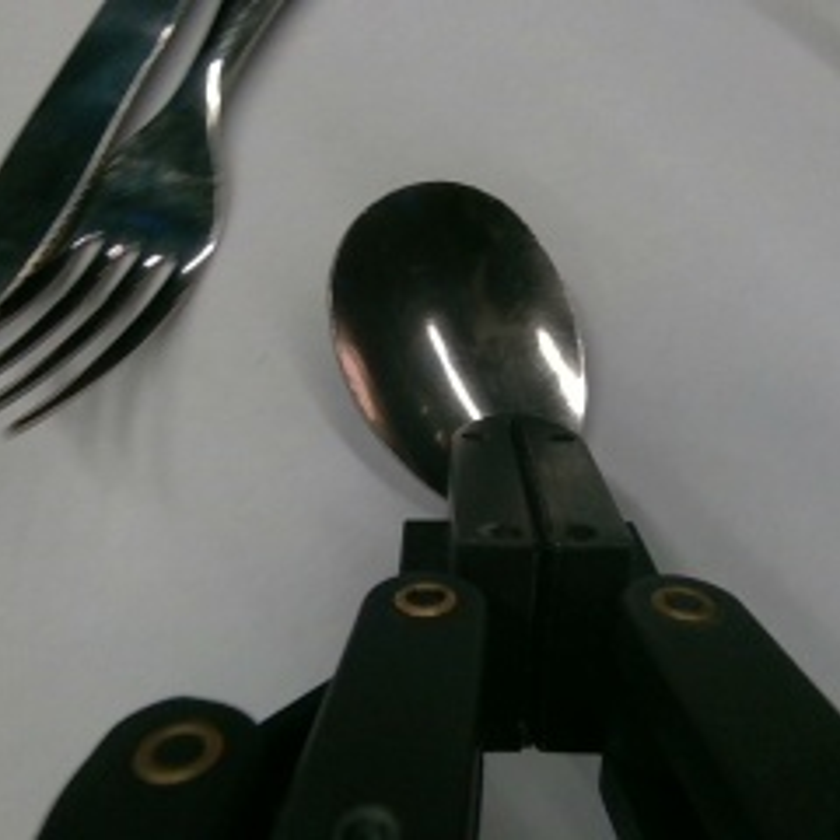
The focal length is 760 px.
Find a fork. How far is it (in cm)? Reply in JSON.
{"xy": [148, 225], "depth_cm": 12.2}
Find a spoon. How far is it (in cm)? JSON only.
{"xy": [456, 341], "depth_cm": 9.7}
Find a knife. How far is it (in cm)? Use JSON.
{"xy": [15, 232], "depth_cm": 11.9}
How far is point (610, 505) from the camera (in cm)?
7.6
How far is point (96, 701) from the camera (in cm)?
9.9
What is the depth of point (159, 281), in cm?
12.0
